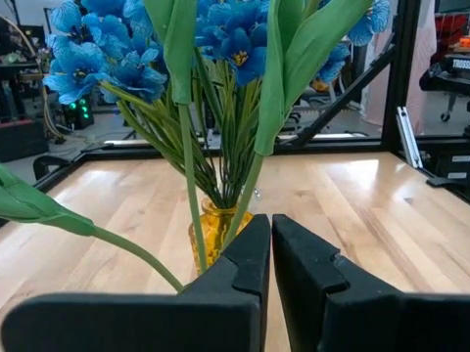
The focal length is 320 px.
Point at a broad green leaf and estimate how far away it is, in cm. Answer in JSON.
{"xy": [322, 30], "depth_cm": 11.2}
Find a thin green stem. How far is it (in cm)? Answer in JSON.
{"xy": [183, 109], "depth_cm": 17.3}
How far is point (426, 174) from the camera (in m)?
0.628
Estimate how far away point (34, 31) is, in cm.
451.3
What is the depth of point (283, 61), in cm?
12.6
